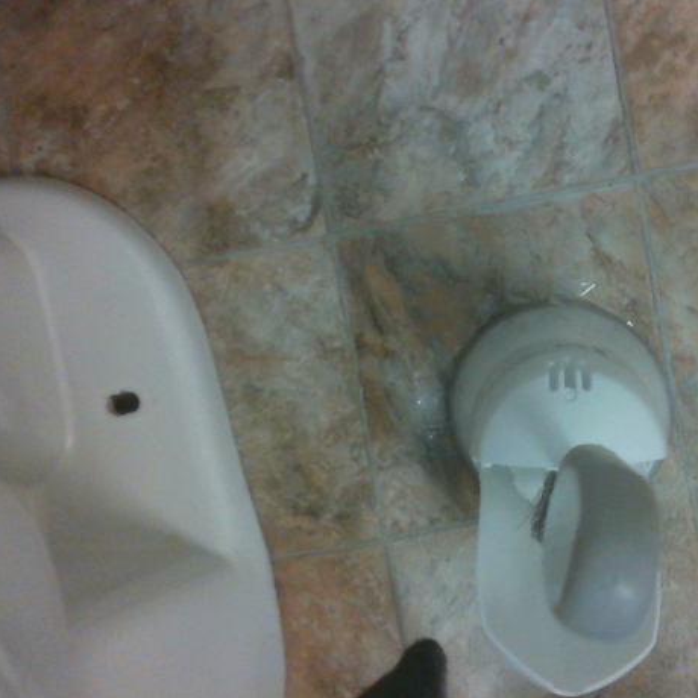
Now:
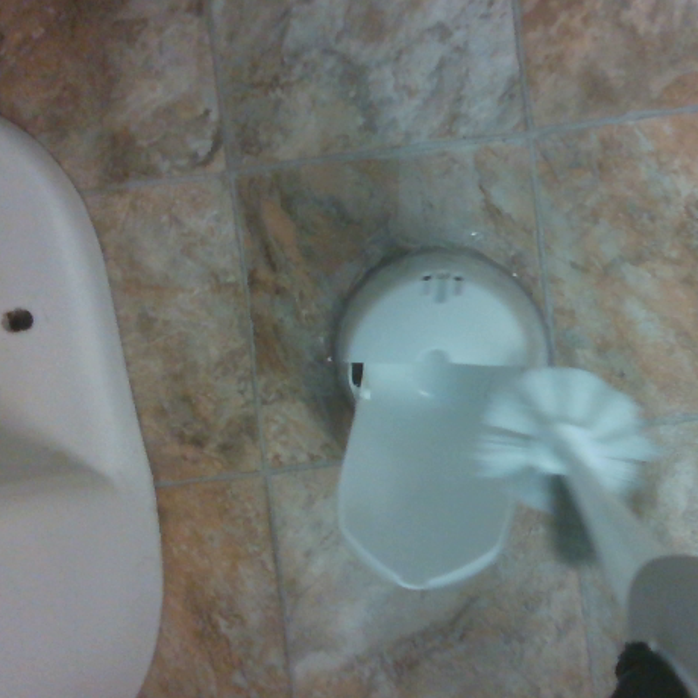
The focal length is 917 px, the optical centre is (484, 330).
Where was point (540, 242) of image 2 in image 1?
[655, 288]
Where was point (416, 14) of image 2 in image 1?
[513, 64]
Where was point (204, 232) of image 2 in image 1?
[307, 299]
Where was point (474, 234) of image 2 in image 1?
[584, 284]
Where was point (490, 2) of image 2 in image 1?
[589, 45]
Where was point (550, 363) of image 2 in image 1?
[671, 413]
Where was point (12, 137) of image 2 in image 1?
[107, 214]
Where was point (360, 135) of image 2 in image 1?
[462, 191]
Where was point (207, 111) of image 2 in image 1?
[304, 175]
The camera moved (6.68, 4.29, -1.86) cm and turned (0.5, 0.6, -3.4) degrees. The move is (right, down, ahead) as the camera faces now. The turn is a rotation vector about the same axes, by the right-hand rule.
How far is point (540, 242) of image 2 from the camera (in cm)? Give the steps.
In image 1: (655, 288)
Lens distortion: small
Corrected for the turn = (655, 288) rotated by (-0.5, -0.6, 3.4) degrees = (647, 306)
Disparity in x = 647 - 540 = 107 px
Pixels from centre = 647 - 484 = 163 px
Depth = (focal length * move right - pixels from centre * move ahead) / disparity = (917 * 6.68 - 163 * (-1.86)) / 107 = (6125.56 - (-303.18)) / 107 = 6428.74 / 107 = 60.1 cm
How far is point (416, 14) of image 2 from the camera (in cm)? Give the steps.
In image 1: (513, 64)
Lens distortion: small
Corrected for the turn = (513, 64) rotated by (-0.5, -0.6, 3.4) degrees = (519, 75)
Disparity in x = 519 - 416 = 103 px
Pixels from centre = 519 - 484 = 35 px
Depth = (focal length * move right - pixels from centre * move ahead) / disparity = (917 * 6.68 - 35 * (-1.86)) / 103 = (6125.56 - (-65.1)) / 103 = 6190.66 / 103 = 60.1 cm
